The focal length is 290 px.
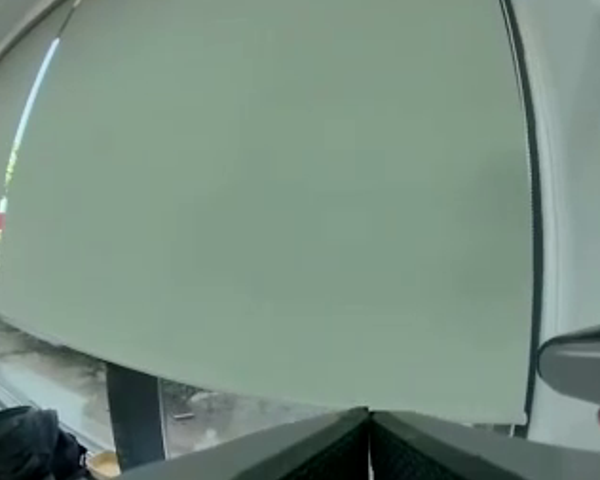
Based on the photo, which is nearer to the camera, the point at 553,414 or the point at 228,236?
the point at 553,414

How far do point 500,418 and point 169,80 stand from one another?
0.988 meters

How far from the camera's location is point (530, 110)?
1.278 ft

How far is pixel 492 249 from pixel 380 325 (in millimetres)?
215

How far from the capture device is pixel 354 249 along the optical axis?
0.450 m

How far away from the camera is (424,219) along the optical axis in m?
0.421

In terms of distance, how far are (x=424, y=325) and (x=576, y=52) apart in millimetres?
486

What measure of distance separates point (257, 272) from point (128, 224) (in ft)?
1.158

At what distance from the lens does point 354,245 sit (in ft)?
1.481

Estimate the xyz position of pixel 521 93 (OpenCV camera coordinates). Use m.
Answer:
(0.383, -0.279, 0.396)

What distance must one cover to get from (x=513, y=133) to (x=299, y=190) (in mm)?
386

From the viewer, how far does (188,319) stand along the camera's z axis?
21.10 inches

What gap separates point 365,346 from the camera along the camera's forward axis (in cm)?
42.1

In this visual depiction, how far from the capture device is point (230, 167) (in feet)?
1.816

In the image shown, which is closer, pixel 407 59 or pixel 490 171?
pixel 490 171

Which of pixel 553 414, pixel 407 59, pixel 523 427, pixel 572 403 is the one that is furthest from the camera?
pixel 407 59

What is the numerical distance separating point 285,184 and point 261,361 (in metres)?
0.311

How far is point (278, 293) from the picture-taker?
482 mm

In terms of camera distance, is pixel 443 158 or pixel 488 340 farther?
pixel 443 158

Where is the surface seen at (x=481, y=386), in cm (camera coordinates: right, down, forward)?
(27.4, 22.7, 35.0)

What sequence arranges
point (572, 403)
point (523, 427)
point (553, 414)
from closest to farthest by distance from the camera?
point (572, 403) → point (553, 414) → point (523, 427)

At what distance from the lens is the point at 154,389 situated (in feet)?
2.374

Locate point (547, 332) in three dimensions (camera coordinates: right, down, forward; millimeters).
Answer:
(381, 142, 327)
